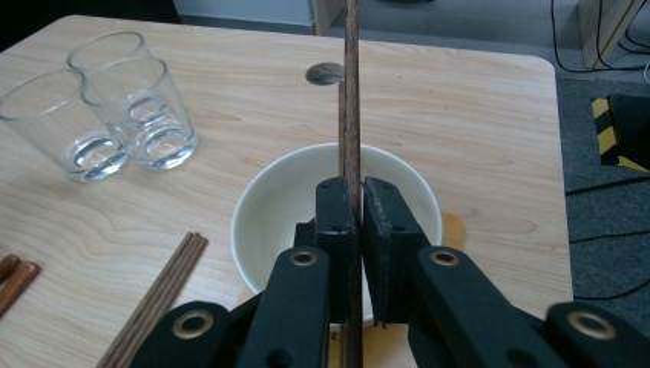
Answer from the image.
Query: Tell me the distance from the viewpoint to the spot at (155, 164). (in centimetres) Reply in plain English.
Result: The spot at (155, 164) sits about 32.5 centimetres away.
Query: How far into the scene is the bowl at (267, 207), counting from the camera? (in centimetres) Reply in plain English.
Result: 22.4 centimetres from the camera.
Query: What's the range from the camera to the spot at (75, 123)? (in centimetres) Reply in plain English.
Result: 29.0 centimetres.
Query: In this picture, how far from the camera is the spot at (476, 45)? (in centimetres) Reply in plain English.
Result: Roughly 145.2 centimetres.
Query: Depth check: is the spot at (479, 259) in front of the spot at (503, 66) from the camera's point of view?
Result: yes
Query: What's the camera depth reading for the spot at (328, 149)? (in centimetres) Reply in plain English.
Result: Around 23.0 centimetres.
